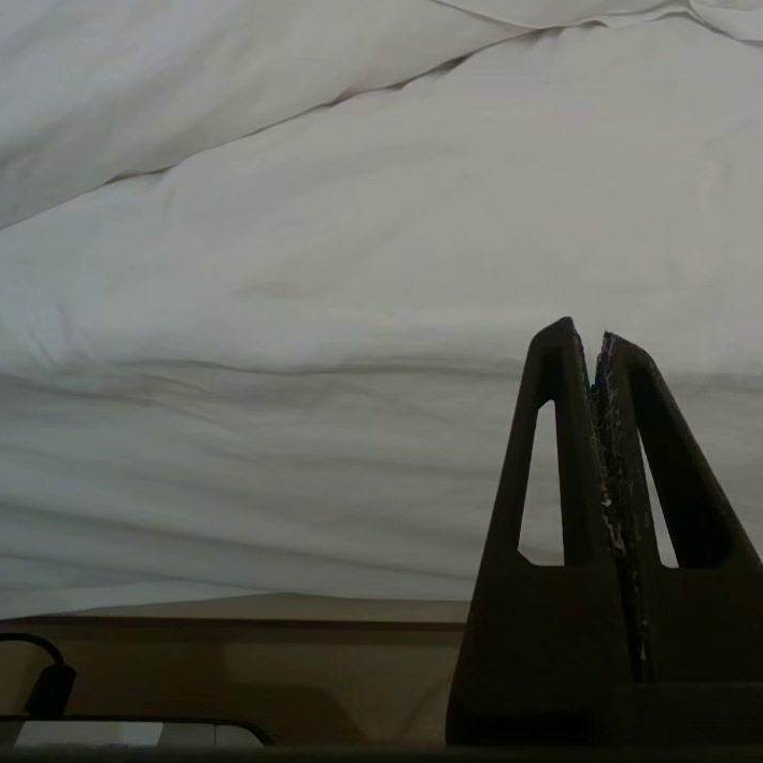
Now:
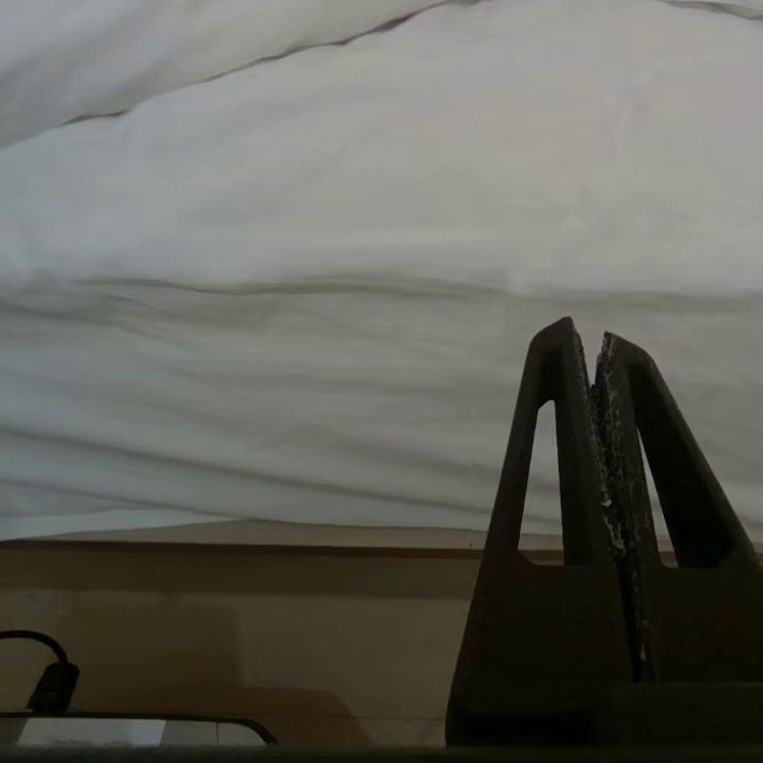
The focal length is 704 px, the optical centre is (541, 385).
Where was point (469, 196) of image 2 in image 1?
[551, 268]
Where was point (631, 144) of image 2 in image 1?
[723, 207]
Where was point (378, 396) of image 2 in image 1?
[443, 480]
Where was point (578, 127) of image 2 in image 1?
[664, 187]
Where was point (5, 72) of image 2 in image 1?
[37, 134]
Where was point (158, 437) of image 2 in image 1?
[197, 520]
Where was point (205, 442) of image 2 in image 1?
[248, 525]
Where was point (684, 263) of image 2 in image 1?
out of view
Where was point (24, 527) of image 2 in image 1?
[44, 603]
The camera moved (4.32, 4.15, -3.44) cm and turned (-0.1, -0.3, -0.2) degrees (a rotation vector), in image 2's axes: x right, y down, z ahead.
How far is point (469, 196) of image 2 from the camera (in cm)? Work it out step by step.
Match in image 1: (551, 268)
Lens distortion: small
Corrected for the turn = (551, 268) rotated by (0.1, 0.3, 0.2) degrees = (555, 267)
Parallax in x = 555 - 469 = 86 px
Pixels from centre = 555 - 541 = 14 px
Depth = (focal length * move right - pixels from centre * move ahead) / parallax = (704 * 4.32 - 14 * (-3.44)) / 86 = (3041.28 - (-48.16)) / 86 = 3089.44 / 86 = 35.9 cm
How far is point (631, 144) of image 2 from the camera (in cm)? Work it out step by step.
Match in image 1: (723, 207)
Lens distortion: small
Corrected for the turn = (723, 207) rotated by (0.1, 0.3, 0.2) degrees = (728, 206)
Parallax in x = 728 - 631 = 97 px
Pixels from centre = 728 - 541 = 187 px
Depth = (focal length * move right - pixels from centre * move ahead) / parallax = (704 * 4.32 - 187 * (-3.44)) / 97 = (3041.28 - (-643.28)) / 97 = 3684.56 / 97 = 38.0 cm
